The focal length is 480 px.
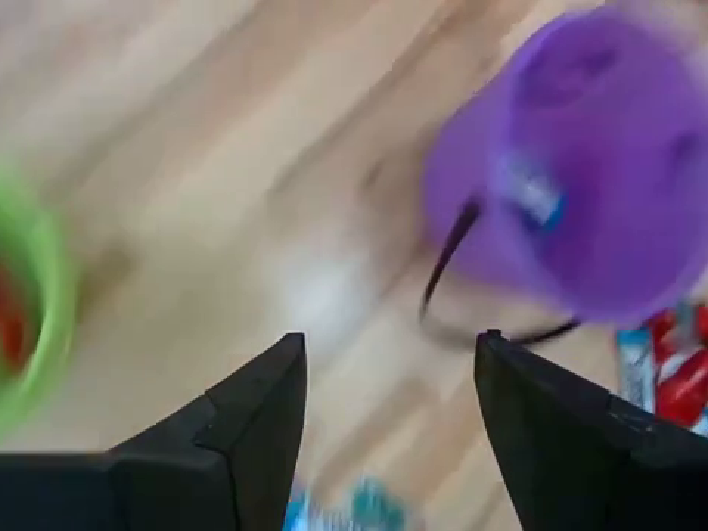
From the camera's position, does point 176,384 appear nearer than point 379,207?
Yes

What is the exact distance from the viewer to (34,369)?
204mm

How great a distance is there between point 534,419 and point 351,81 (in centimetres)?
33.1

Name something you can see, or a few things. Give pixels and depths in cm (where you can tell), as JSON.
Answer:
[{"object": "thin black handle", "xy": [449, 257]}, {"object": "lime green plastic bucket", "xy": [52, 295], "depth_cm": 20.5}]

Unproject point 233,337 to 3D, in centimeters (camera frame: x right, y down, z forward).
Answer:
(-8.5, 5.1, 33.6)

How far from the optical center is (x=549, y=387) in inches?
3.06

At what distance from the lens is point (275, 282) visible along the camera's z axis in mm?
345

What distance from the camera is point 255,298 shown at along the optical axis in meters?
0.341

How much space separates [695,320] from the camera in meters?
0.438

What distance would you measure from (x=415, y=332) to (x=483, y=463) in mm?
127

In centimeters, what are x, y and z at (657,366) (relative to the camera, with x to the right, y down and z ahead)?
(28.0, 9.4, 44.0)

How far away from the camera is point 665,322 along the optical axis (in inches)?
16.96

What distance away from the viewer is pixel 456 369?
1.267 ft

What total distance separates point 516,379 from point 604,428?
0.067ft

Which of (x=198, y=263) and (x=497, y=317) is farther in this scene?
(x=497, y=317)

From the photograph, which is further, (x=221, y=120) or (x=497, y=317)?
(x=497, y=317)

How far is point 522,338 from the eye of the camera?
0.404m

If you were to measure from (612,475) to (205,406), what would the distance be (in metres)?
0.056
